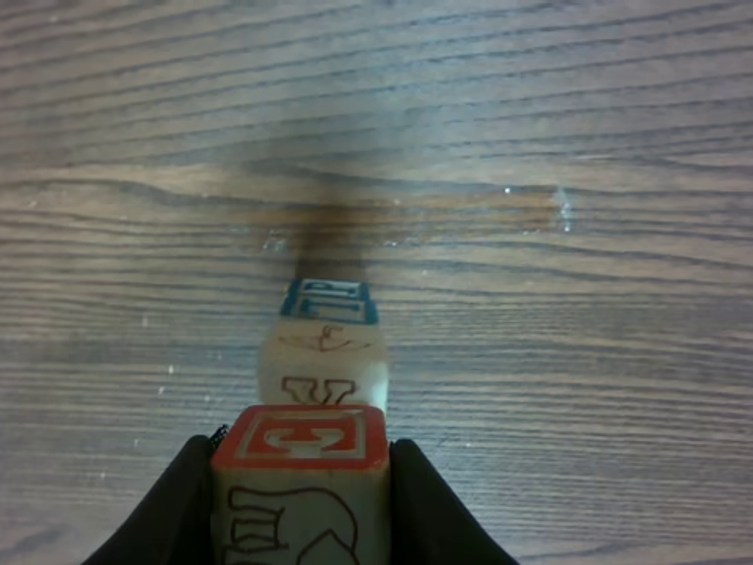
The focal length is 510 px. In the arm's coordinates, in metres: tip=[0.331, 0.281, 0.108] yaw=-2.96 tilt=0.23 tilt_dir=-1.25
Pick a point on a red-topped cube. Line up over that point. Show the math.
Red-topped cube: at (298, 437)
Going straight down, the gripper lands at: (317, 467)
Offset right in the image ≈ -0.003 m
Offset up in the image ≈ 0.009 m
Image right, in the arm's axes = (cos(yaw), sin(yaw)) = (cos(-2.96), sin(-2.96)) = (-0.984, -0.181)
Image up, in the arm's axes = (-sin(yaw), cos(yaw)) = (0.181, -0.984)
Move = offset right × image right + offset up × image up = -0.003 × (-0.984, -0.181) + 0.009 × (0.181, -0.984) = (0.005, -0.008) m
New position = tip + move = (0.331, 0.281) + (0.005, -0.008) = (0.336, 0.273) m
Distance to move = √(0.005² + (-0.008)²) = 0.009 m
Lined up before moving (within 0.02 m)? 0.009 < 0.02, so yes
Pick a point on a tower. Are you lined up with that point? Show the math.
Tower: at (327, 339)
Going straight down, the gripper lands at: (317, 467)
Offset right in the image ≈ 0.000 m
Offset up in the image ≈ 0.012 m
Image right, in the arm's axes = (cos(yaw), sin(yaw)) = (cos(-2.96), sin(-2.96)) = (-0.984, -0.181)
Image up, in the arm's axes = (-sin(yaw), cos(yaw)) = (0.181, -0.984)
Move = offset right × image right + offset up × image up = 0.000 × (-0.984, -0.181) + 0.012 × (0.181, -0.984) = (0.002, -0.012) m
New position = tip + move = (0.331, 0.281) + (0.002, -0.012) = (0.333, 0.269) m
Distance to move = √(0.002² + (-0.012)²) = 0.012 m
Lined up (within 0.02 m)? 0.012 < 0.02, so yes
